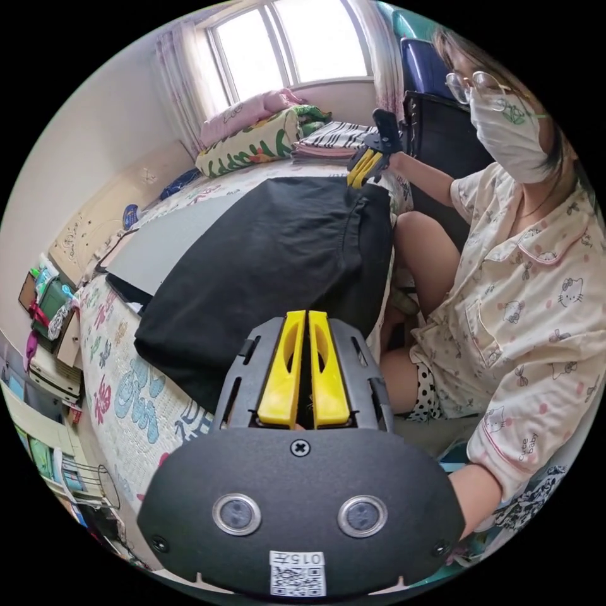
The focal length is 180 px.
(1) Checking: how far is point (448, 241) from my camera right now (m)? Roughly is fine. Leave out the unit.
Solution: 0.38
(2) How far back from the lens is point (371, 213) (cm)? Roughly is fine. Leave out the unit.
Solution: 36
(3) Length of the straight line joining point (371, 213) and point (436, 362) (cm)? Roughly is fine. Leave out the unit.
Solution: 43
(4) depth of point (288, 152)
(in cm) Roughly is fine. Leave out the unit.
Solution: 97
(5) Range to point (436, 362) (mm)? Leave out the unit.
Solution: 400
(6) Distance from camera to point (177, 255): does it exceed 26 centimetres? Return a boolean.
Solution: True
